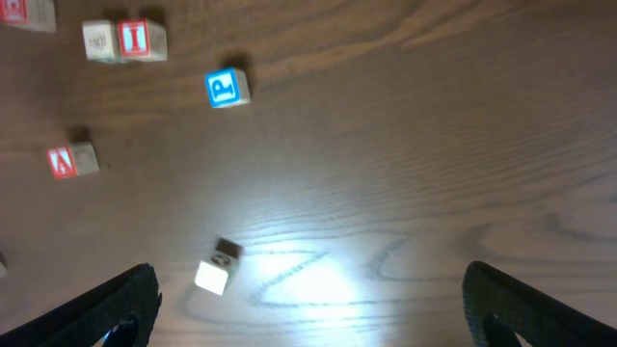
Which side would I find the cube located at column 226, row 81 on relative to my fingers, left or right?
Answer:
left
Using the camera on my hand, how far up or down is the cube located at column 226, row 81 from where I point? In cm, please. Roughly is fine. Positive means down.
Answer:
-3
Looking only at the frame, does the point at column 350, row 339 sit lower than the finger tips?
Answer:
yes
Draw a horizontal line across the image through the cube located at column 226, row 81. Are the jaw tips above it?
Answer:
no
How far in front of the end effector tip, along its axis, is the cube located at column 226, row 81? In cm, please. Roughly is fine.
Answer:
22
